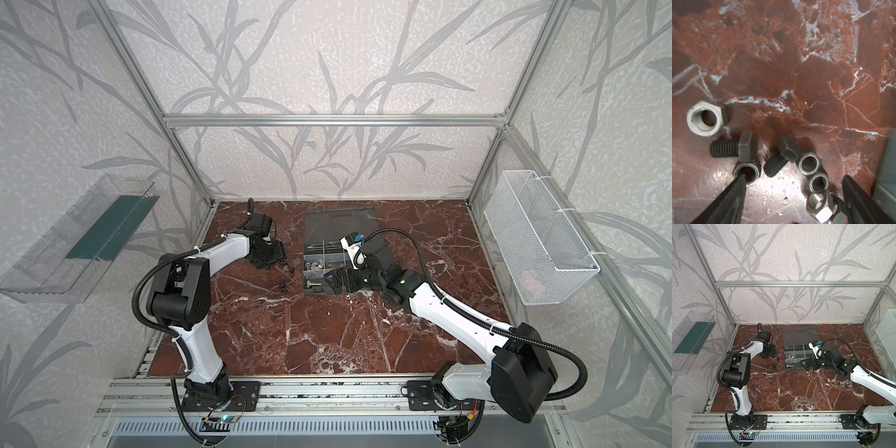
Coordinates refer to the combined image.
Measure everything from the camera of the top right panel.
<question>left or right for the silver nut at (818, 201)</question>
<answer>right</answer>
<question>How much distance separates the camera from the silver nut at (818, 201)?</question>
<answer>approximately 11.9 centimeters</answer>
